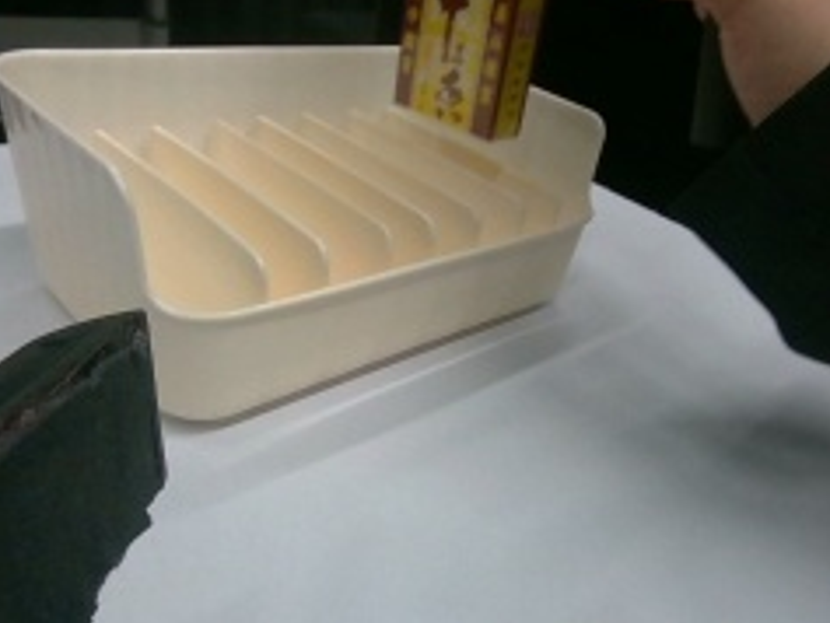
Not the length, the width: how wide is the cream plastic tray? Measure in centimeters. A rough figure will do.
Answer:
Roughly 23 cm
